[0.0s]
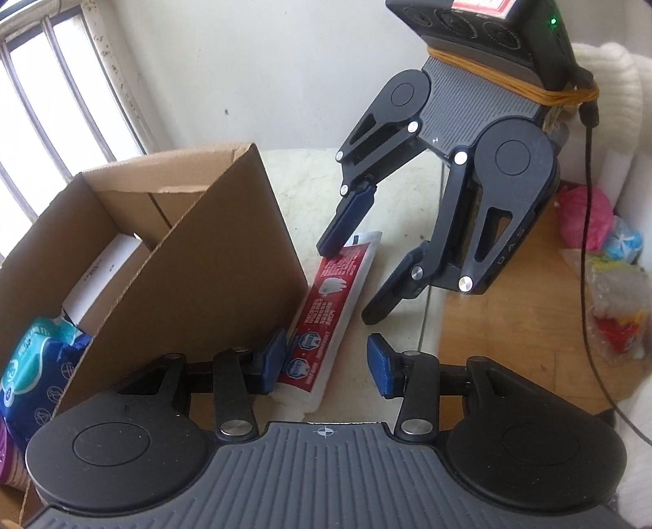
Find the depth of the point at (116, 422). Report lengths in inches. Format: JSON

{"value_in": 2.1}

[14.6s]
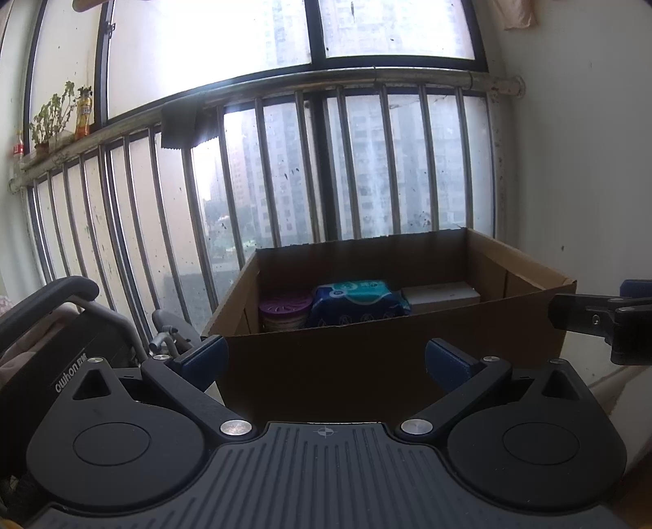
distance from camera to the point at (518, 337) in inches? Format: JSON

{"value_in": 8.3}

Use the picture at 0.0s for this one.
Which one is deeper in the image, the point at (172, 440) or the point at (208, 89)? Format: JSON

{"value": "point at (208, 89)"}

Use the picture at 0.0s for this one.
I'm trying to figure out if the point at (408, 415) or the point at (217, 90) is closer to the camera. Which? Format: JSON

{"value": "point at (408, 415)"}

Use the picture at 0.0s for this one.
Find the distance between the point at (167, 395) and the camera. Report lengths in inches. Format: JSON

{"value_in": 2.8}

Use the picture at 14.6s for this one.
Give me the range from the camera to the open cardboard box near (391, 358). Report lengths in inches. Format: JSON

{"value_in": 8.1}

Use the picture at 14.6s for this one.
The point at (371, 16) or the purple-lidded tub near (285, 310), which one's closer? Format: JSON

{"value": "purple-lidded tub near (285, 310)"}

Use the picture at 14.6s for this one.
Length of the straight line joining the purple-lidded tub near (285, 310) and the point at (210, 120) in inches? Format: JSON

{"value_in": 29.8}

